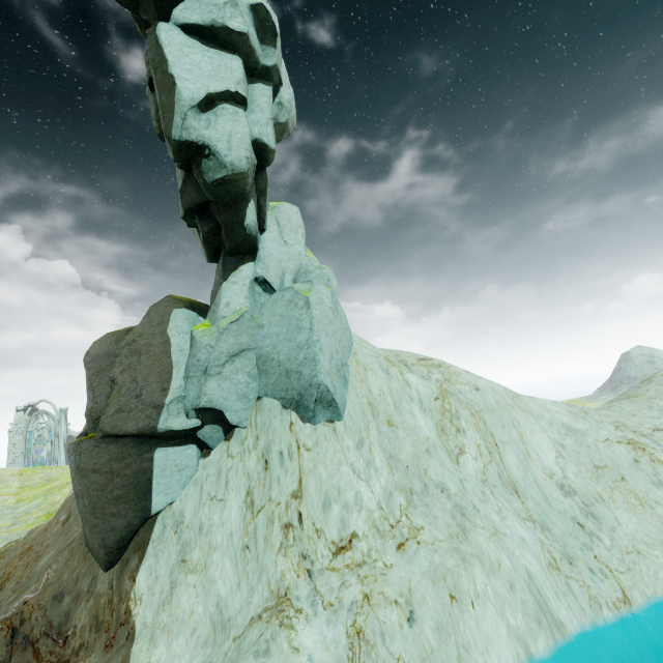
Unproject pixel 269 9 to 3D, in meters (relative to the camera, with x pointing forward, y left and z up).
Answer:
(15.02, 2.79, 14.57)

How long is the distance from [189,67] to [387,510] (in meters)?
18.3

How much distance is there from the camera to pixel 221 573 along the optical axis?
1233cm

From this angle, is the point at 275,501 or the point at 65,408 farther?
the point at 65,408

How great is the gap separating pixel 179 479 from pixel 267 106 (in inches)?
657

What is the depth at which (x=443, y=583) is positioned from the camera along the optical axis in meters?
10.8

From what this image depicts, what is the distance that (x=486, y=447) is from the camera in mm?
14617

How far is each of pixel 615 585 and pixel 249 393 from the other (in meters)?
15.4

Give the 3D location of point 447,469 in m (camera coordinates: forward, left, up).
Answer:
(13.80, -4.81, -5.76)

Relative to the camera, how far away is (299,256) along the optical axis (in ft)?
57.7

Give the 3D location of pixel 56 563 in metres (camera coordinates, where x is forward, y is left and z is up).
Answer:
(13.83, 11.47, -9.66)

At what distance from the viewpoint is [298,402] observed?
47.1 ft

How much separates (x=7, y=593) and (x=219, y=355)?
1428 centimetres

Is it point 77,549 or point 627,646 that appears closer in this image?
point 627,646

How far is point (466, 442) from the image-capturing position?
1471 cm

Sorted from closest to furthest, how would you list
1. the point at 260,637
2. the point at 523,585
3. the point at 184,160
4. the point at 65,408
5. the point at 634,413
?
the point at 260,637
the point at 523,585
the point at 184,160
the point at 634,413
the point at 65,408

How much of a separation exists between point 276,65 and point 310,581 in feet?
68.2

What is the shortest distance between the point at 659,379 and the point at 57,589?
32382 millimetres

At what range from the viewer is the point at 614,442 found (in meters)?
15.9

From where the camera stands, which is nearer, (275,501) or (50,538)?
(275,501)

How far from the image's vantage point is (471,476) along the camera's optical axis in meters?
14.0

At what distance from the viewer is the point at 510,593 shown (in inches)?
425

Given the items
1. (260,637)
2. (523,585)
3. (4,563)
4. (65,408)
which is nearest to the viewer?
(260,637)
